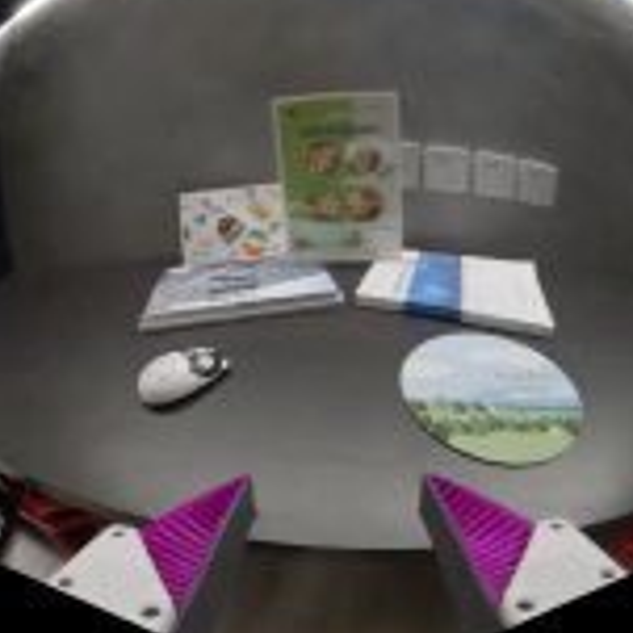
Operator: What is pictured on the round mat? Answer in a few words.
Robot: A landscape with trees and sky
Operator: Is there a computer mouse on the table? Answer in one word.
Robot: Yes
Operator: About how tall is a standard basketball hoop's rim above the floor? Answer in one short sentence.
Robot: The rim is about 3.05 metres (10 feet) above the floor.
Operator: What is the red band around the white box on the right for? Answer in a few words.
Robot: The band is blue, not red
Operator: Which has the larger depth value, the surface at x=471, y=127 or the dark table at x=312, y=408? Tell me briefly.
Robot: The surface at x=471, y=127 lies farther out.
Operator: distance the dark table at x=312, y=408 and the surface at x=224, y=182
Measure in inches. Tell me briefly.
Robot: Somewhere around 21.4 inches.
